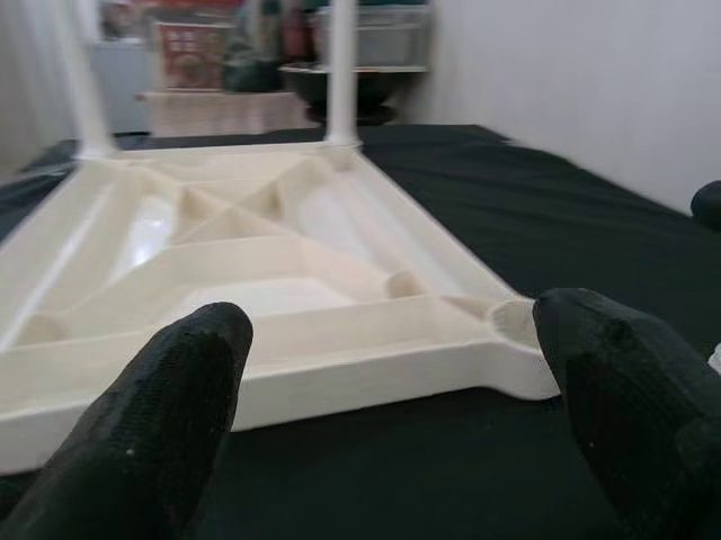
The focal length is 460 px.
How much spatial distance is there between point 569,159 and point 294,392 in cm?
73.1

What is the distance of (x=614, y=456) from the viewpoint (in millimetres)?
73

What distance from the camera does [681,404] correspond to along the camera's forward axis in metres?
0.062

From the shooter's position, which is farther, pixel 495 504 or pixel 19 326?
pixel 19 326

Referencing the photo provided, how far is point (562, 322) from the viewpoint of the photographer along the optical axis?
90 millimetres

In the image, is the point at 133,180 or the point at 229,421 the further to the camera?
the point at 133,180

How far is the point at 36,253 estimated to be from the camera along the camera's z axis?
0.357 m

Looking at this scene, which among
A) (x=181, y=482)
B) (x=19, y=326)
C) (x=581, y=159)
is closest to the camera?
(x=181, y=482)

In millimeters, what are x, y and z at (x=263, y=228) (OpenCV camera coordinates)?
(-89, -45, 403)

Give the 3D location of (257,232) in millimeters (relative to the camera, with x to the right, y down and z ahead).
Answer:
(-94, -42, 403)

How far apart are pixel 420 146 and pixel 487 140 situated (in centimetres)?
14.3

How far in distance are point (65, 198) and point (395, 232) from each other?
0.324 metres

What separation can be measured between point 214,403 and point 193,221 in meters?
0.395

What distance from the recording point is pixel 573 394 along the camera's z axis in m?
0.084

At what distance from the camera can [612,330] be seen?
0.075 m

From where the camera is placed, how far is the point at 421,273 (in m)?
0.342

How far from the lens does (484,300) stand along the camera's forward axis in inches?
10.33

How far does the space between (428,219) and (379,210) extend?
0.274 feet

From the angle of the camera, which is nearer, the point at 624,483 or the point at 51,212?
the point at 624,483

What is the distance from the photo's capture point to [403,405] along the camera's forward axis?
0.237 meters

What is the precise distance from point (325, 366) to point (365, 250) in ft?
0.629

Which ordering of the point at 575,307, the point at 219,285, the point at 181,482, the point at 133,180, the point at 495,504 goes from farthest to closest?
the point at 133,180, the point at 219,285, the point at 495,504, the point at 575,307, the point at 181,482

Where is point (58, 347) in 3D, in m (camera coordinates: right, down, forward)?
(-0.150, 0.032, 0.227)
